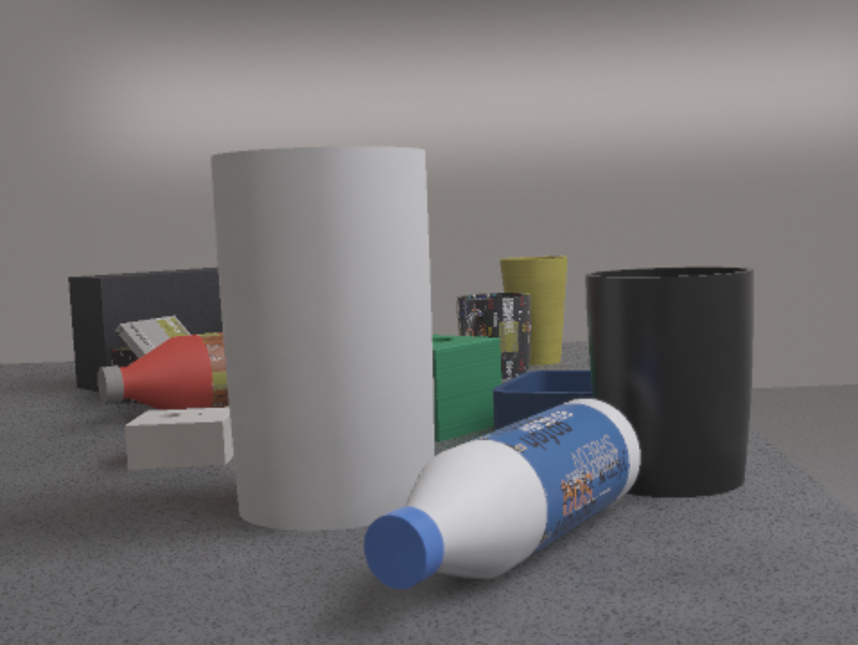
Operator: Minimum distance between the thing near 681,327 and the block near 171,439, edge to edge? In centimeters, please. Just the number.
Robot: 25.5
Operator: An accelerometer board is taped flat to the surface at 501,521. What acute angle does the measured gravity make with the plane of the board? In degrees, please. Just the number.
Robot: 6
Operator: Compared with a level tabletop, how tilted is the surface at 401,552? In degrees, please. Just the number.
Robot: 90
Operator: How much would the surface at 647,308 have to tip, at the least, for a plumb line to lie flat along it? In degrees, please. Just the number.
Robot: 1
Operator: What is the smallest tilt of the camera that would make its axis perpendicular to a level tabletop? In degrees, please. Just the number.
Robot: 84
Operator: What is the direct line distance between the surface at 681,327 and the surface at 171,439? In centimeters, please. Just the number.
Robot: 35.6
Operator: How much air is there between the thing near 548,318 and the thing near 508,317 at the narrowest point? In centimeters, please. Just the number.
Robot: 2.1
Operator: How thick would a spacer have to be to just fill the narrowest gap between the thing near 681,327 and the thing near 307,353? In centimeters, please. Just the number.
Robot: 9.1
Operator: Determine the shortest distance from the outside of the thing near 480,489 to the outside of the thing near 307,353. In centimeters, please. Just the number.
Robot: 5.2
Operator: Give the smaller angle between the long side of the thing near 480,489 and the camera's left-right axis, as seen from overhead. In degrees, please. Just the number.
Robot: 57
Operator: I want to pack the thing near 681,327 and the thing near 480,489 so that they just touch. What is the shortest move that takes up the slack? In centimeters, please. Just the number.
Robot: 2.2
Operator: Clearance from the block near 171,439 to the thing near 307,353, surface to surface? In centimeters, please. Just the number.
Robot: 8.5
